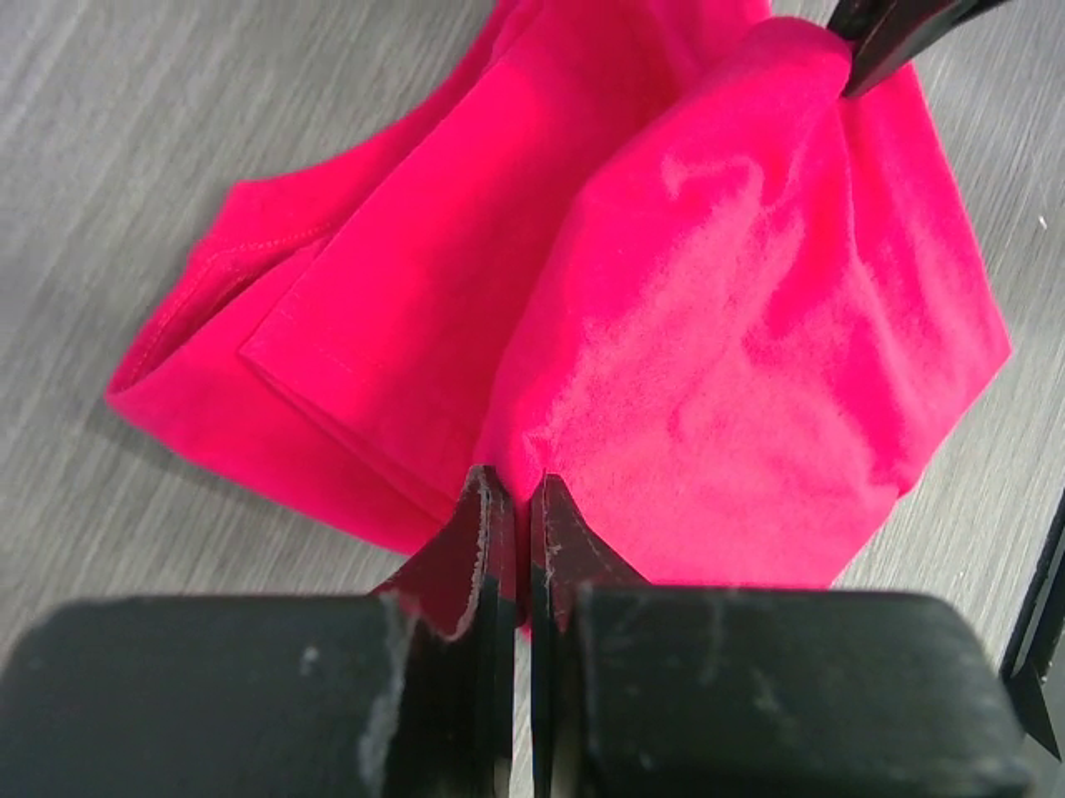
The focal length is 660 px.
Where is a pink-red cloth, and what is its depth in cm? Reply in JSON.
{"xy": [659, 273], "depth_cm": 17.0}
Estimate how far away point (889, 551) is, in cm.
31.7
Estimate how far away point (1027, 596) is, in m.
0.363
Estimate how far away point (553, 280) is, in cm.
16.7
